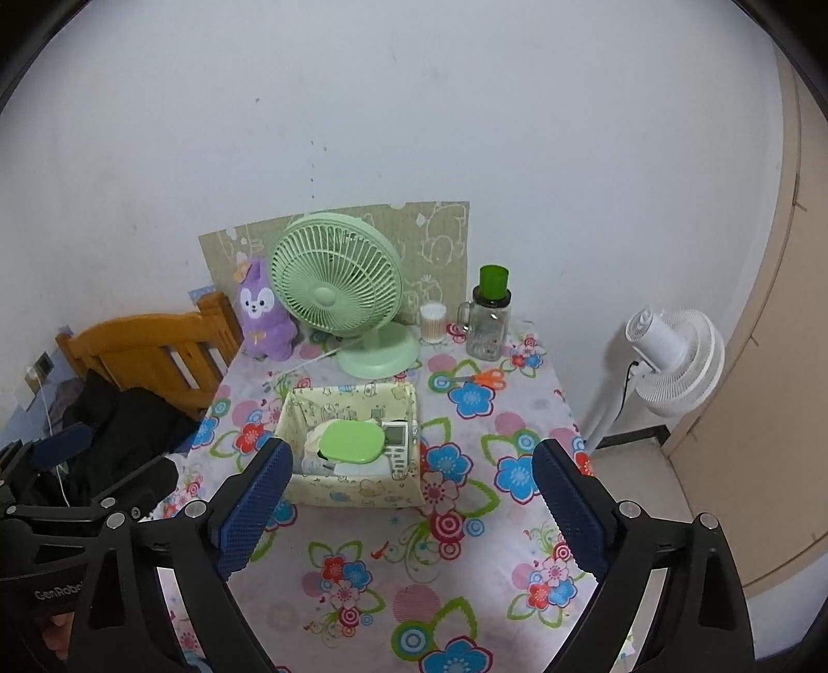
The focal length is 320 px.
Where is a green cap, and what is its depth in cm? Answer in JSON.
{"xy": [492, 276], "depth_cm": 52.4}
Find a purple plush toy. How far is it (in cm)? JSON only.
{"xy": [268, 328], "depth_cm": 62.4}
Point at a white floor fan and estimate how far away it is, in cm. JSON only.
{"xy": [679, 347], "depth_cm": 56.4}
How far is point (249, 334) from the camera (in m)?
0.63
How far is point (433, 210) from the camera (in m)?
0.58
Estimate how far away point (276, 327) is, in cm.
63.0
